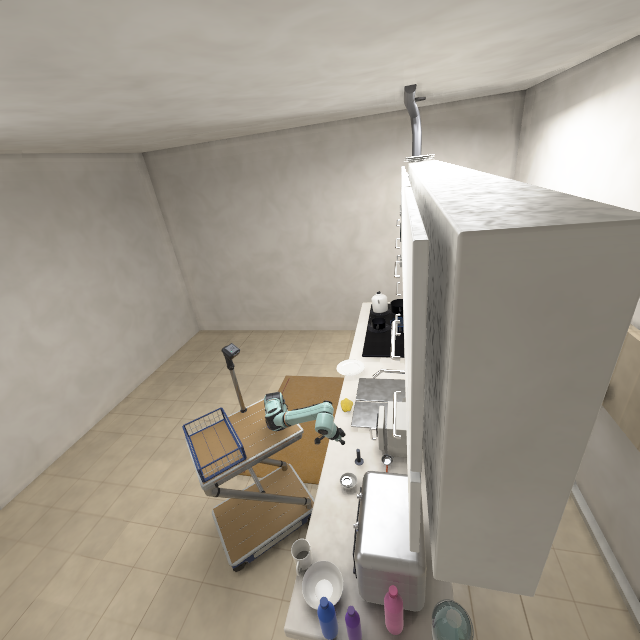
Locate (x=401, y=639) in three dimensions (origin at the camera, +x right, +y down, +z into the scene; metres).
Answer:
(0.313, 1.229, 1.225)

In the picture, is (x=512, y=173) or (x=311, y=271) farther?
(x=311, y=271)

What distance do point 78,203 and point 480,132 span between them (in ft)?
15.766

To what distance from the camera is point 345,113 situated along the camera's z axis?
346.1 cm

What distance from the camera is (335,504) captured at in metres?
1.735

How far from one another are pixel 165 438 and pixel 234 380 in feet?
6.585

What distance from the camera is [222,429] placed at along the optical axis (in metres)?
2.217

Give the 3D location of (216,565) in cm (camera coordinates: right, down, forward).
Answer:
(-76.7, 182.0, 236.1)

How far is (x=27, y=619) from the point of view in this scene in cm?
220.0

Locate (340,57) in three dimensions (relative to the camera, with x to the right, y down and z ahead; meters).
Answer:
(0.098, -1.253, 1.520)

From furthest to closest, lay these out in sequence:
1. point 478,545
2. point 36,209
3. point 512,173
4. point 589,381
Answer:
point 512,173
point 36,209
point 478,545
point 589,381

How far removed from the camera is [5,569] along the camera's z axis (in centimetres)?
251.8

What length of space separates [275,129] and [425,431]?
4.164 metres

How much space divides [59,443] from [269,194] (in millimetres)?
3985

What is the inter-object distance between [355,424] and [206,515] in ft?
5.309

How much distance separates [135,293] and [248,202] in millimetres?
2094

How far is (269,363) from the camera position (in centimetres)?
471.6

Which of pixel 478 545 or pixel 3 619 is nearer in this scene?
pixel 478 545

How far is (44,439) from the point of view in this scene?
3389 millimetres

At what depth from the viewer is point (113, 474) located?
10.592ft

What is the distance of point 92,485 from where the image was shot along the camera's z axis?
3.139 m

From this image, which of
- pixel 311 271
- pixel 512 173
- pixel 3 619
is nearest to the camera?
pixel 3 619

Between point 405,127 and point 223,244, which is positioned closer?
point 405,127
